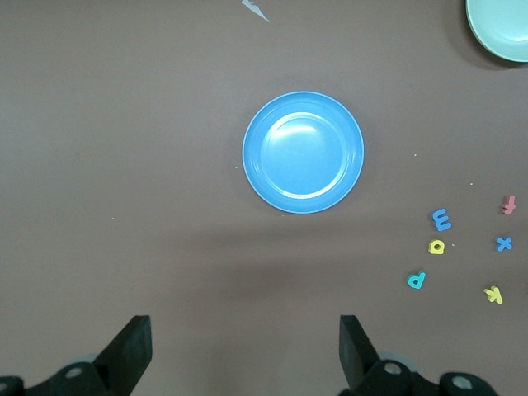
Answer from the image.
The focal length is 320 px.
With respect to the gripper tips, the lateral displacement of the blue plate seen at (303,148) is 0.071 m to the right.
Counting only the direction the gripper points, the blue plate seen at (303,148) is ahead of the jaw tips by 0.383 m.
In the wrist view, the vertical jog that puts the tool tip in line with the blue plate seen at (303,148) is 0.117 m up.
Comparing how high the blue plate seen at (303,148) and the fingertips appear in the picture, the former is higher.
